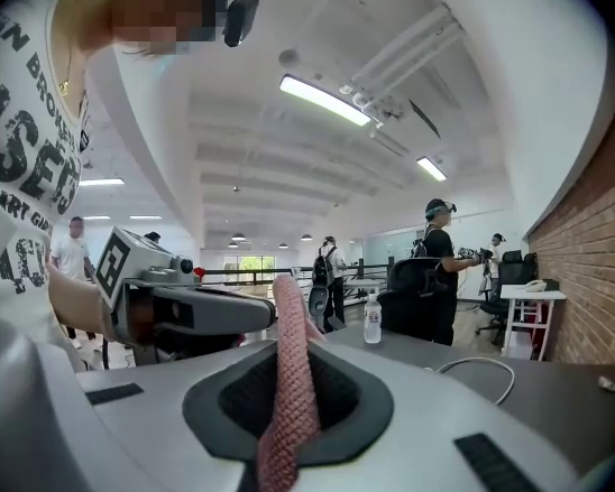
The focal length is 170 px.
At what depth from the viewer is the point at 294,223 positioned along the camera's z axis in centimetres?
565.8

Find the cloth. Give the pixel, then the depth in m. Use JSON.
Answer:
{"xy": [295, 384], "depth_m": 0.067}

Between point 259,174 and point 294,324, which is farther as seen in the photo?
point 259,174

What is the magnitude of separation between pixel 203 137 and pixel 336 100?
2.415 metres

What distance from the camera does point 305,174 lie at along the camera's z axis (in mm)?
4178

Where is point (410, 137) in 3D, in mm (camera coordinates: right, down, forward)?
(1577, -1658, 2152)

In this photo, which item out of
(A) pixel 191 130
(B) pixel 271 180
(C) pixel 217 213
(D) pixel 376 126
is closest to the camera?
(D) pixel 376 126

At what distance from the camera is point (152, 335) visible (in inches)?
3.92

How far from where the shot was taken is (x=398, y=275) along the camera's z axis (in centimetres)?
80.4

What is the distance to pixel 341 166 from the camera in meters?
4.050

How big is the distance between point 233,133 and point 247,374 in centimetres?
349.6

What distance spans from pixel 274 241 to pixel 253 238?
71.0cm

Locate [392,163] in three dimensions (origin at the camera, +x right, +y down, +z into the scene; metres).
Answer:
(2.153, -2.100, 3.866)

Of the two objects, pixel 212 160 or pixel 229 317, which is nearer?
pixel 229 317

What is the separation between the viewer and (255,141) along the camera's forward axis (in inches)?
113.90

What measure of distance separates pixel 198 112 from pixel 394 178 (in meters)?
4.963

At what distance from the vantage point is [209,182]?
378.0 cm

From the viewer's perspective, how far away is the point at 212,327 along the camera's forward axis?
96 millimetres
